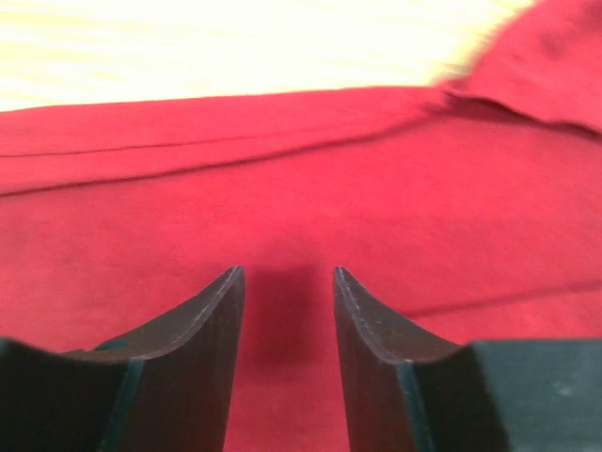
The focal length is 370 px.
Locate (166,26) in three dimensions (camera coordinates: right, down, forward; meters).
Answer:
(-0.064, -0.095, 0.169)

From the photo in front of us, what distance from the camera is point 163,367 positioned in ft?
0.21

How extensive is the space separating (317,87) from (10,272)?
0.16 meters

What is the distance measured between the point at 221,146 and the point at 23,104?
0.09 m

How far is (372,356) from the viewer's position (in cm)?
6.8

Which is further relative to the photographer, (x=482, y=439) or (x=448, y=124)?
(x=448, y=124)

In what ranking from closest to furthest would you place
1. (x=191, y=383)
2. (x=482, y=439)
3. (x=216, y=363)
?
(x=482, y=439) → (x=191, y=383) → (x=216, y=363)

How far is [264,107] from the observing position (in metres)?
0.17

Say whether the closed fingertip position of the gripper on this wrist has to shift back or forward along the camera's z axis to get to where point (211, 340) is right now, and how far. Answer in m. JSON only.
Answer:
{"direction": "back", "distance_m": 0.053}

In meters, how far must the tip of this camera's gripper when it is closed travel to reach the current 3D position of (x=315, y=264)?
0.02

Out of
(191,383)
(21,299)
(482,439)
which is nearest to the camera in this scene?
(482,439)

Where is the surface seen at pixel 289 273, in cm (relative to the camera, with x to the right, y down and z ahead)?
(-0.6, 1.9, 16.7)

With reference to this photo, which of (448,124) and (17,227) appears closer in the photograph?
(17,227)

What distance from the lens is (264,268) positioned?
0.17 m

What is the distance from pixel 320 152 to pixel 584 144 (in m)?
0.14

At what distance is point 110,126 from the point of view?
6.44 inches

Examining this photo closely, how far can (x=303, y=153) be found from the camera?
172mm

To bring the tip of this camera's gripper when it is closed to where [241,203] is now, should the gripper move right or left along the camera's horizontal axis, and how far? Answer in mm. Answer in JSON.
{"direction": "left", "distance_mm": 22}

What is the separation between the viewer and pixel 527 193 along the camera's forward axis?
0.595 feet

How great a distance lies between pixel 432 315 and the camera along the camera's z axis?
172 millimetres

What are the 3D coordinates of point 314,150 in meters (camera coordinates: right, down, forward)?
(0.005, -0.038, 0.172)

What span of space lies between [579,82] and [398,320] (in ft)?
0.60

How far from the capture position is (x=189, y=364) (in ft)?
0.26

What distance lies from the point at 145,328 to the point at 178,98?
0.12 m

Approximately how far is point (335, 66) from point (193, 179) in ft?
0.28

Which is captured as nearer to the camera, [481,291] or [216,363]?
[216,363]

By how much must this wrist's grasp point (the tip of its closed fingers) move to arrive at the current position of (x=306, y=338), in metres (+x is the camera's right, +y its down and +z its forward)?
(0.008, 0.030, 0.017)
